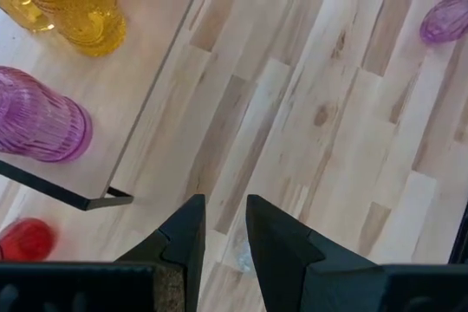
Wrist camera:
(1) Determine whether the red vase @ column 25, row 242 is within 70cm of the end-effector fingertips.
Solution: yep
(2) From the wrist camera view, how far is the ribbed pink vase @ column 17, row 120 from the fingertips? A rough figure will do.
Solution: 16cm
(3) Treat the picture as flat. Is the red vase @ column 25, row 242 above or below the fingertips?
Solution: below
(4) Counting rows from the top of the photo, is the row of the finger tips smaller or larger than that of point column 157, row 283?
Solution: smaller
